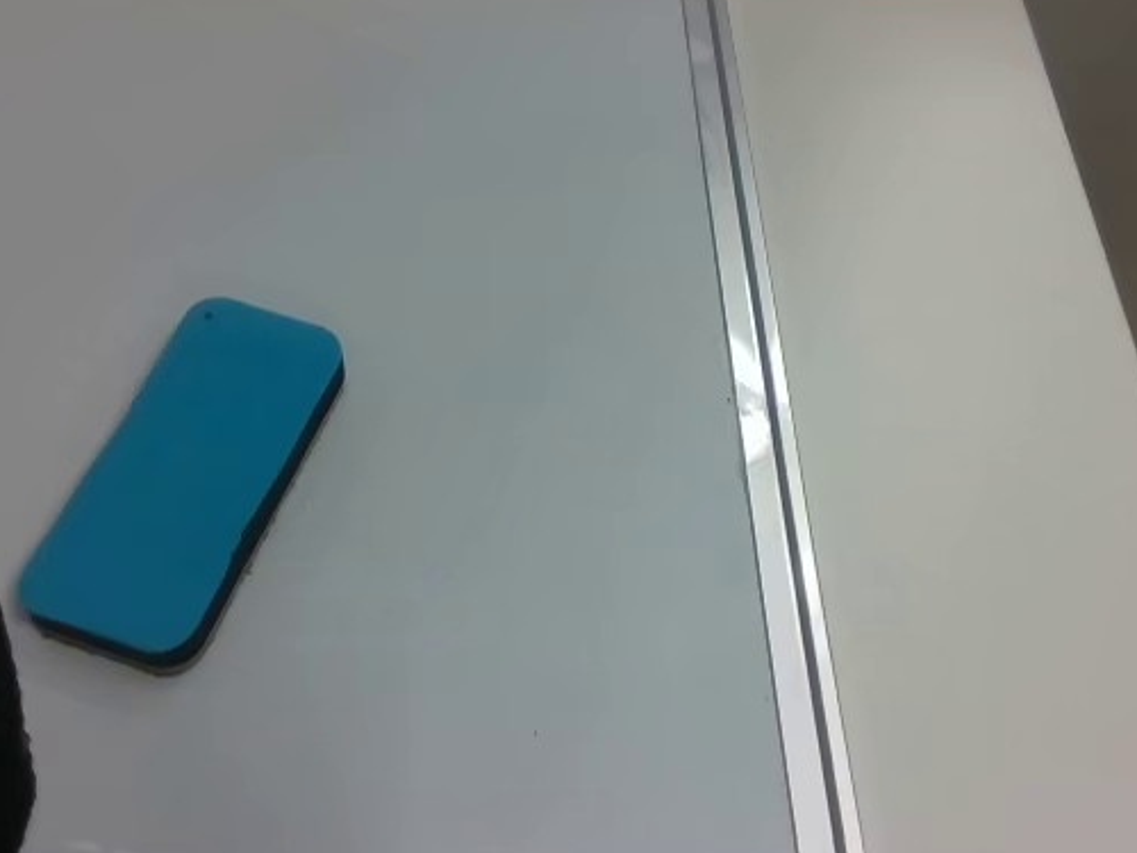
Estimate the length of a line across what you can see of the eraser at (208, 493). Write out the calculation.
True size ≈ 5.1 cm
Edge pixels: (107, 440), (266, 524)
Size in pixels = √((266 − 107)² + (524 − 440)²) = 180 px
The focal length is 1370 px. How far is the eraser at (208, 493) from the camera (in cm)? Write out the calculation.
Distance from the camera = focal length × true size / size in pixels = 1370 × 5.1 / 180 = 38.8 cm
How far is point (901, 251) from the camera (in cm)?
47.6
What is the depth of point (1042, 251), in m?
0.481
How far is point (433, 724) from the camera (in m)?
0.355
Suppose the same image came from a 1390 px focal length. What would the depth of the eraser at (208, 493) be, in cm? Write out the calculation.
Distance from the camera = focal length × true size / size in pixels = 1390 × 5.1 / 180 = 39.4 cm
